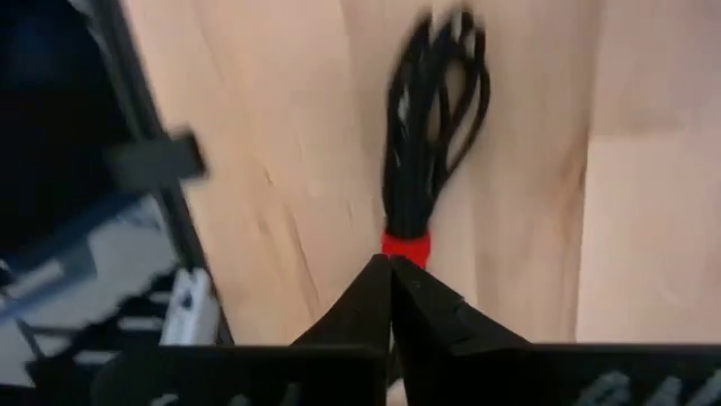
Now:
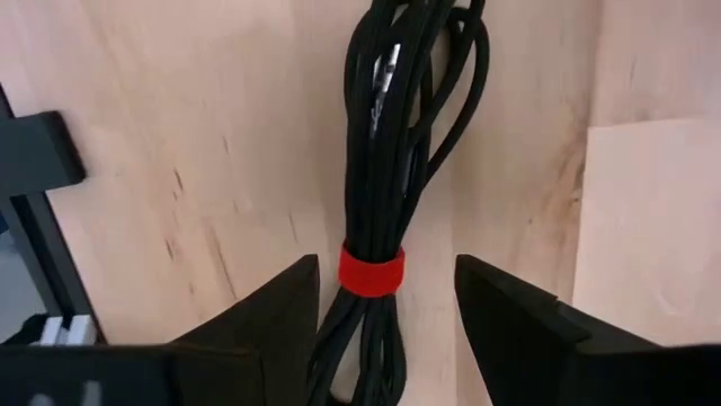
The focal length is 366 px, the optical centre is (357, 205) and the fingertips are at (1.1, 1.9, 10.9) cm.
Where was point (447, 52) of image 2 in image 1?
[463, 79]
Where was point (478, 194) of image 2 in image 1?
[493, 188]
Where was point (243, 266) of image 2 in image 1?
[311, 237]
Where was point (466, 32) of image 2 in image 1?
[475, 65]
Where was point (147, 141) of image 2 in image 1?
[246, 148]
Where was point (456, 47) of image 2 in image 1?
[470, 74]
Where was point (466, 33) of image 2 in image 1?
[475, 66]
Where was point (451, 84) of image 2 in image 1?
[464, 109]
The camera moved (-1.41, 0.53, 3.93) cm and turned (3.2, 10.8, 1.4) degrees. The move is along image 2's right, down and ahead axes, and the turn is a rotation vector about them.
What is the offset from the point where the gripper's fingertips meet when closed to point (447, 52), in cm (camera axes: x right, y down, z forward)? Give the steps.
Same point in image 1: (463, 79)
Lens distortion: small
Corrected for the turn = (463, 79) rotated by (-3.2, -10.8, -1.4) degrees = (387, 104)
Shift in x = 387 - 447 = -60 px
Pixels from centre = 387 - 357 = 30 px
Depth = (focal length · move right - pixels from centre · move ahead) / shift = (366 · (-1.41) - 30 · 3.93) / (-60) = (-516.06 - 117.9) / (-60) = -633.96 / (-60) = 10.6 cm
Right of the camera = (x - centre x) · depth / focal length = (447 - 357) · 10.6 / 366 = 2.6 cm
Down from the camera = (y - centre y) · depth / focal length = (52 - 205) · 10.6 / 366 = -4.4 cm
Offset = (right, down, depth) - fingertips = (2.6, -4.4, 10.6) - (1.1, 1.9, 10.9) = (1.5, -6.3, -0.3) cm
Between the fingers? no
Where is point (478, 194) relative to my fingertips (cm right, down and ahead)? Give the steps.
Same point in image 1: (493, 188)
Lens distortion: small
Corrected for the turn = (493, 188) rotated by (-3.2, -10.8, -1.4) degrees = (418, 207)
Shift in x = 418 - 478 = -60 px
Pixels from centre = 418 - 357 = 61 px
Depth = (focal length · move right - pixels from centre · move ahead) / shift = (366 · (-1.41) - 61 · 3.93) / (-60) = (-516.06 - 239.73) / (-60) = -755.79 / (-60) = 12.6 cm
Right of the camera = (x - centre x) · depth / focal length = (478 - 357) · 12.6 / 366 = 4.2 cm
Down from the camera = (y - centre y) · depth / focal length = (194 - 205) · 12.6 / 366 = -0.4 cm
Offset = (right, down, depth) - fingertips = (4.2, -0.4, 12.6) - (1.1, 1.9, 10.9) = (3.1, -2.3, 1.7) cm
Between the fingers? no
